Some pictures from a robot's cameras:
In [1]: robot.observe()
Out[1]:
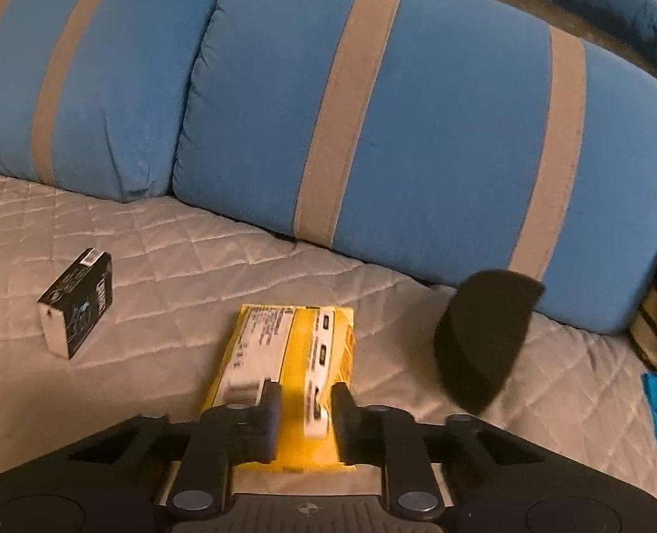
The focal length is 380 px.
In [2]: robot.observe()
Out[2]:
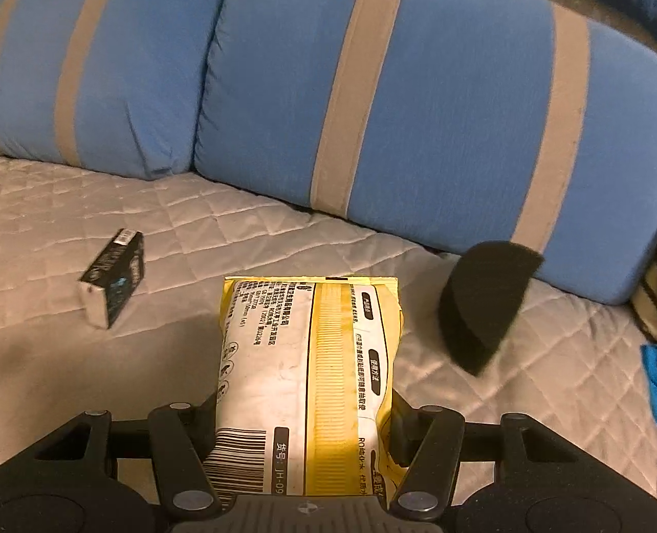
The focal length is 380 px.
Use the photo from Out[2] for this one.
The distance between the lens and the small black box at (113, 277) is 10.0 in.
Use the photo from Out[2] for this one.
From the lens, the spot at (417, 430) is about 3.6 in away.
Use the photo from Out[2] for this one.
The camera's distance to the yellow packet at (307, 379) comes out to 3.8 in.
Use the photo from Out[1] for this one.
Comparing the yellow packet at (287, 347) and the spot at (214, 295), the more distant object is the spot at (214, 295).
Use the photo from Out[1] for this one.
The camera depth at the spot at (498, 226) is 13.6 in.
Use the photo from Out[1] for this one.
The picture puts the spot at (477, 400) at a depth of 9.3 in.
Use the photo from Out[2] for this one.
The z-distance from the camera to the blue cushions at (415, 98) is 13.7 in.
